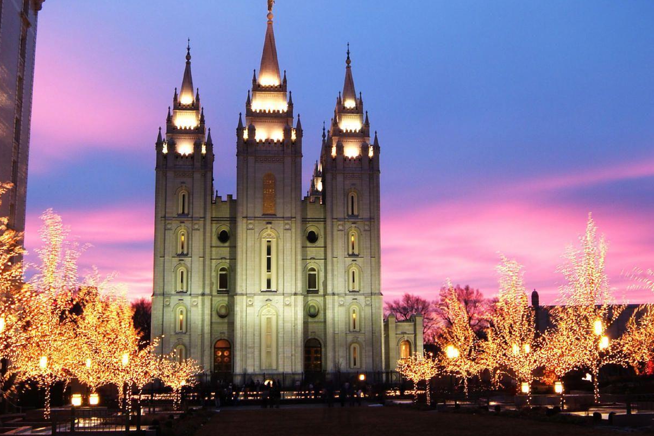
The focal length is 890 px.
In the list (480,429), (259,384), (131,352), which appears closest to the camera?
(480,429)

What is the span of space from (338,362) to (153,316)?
54.6 feet

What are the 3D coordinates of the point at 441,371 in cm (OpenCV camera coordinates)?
(813, 1082, 6315)

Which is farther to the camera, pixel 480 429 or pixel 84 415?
pixel 84 415

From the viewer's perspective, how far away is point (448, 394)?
49.9 meters

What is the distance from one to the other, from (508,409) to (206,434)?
49.3ft

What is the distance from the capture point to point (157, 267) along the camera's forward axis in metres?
79.6

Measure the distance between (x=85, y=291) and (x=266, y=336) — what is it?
2736 centimetres

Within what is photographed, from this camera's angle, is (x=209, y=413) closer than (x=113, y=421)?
No

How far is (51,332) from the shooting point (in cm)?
4097

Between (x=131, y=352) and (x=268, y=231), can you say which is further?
(x=268, y=231)

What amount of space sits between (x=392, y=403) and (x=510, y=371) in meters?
11.9

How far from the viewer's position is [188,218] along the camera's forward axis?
80.1 meters

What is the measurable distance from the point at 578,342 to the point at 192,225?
44.8 m

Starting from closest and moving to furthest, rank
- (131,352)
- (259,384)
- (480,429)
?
(480,429) < (131,352) < (259,384)

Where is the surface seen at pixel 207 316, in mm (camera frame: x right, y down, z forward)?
(-10455, 8572, 79086)

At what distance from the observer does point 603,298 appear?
123 feet

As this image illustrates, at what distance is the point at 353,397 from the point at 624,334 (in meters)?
27.1

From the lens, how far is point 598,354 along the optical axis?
40.0 meters

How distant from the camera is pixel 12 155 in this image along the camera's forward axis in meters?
48.5

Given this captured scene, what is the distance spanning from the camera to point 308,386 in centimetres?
7132

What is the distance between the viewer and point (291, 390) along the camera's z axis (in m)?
69.2

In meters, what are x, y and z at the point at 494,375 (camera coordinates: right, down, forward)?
(12.55, 11.75, 66.48)
